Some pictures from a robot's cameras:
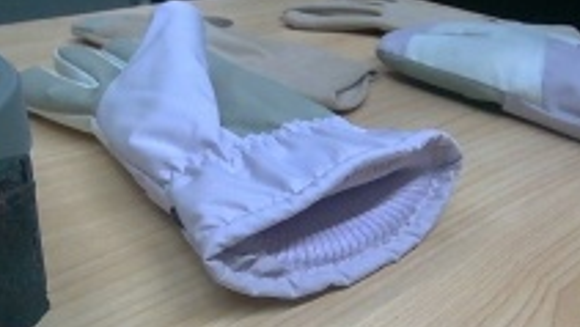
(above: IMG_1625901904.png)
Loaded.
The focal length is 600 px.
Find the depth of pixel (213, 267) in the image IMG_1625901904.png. 7.3 in
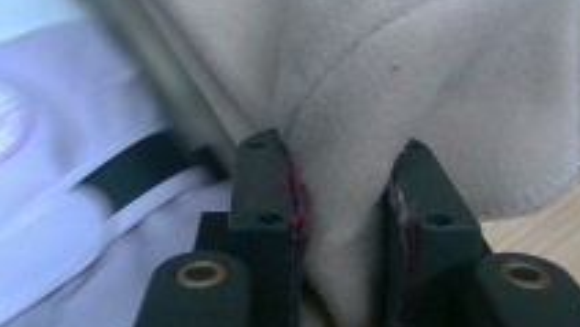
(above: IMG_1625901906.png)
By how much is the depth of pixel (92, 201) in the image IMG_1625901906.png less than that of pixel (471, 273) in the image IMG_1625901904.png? 2.2 in
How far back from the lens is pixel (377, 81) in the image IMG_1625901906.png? 3.6 in
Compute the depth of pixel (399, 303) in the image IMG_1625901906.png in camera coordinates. 3.3 in
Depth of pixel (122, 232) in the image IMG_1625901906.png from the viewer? 6.5 in
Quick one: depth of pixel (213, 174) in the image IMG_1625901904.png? 8.3 in
